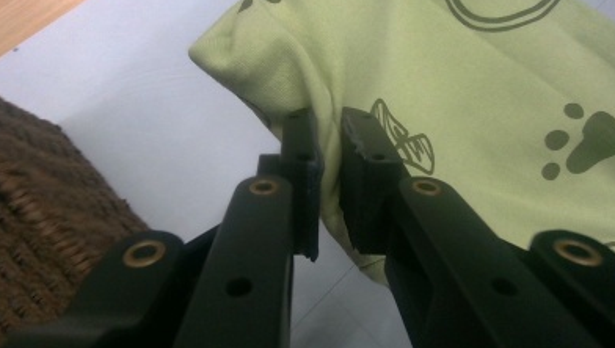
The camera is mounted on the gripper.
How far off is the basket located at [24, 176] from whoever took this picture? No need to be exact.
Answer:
about 5 inches
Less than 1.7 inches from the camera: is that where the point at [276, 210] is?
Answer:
nope
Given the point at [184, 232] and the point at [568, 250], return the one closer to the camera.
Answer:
the point at [568, 250]
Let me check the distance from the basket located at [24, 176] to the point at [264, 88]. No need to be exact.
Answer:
about 4 inches
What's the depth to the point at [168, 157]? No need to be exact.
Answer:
about 10 inches
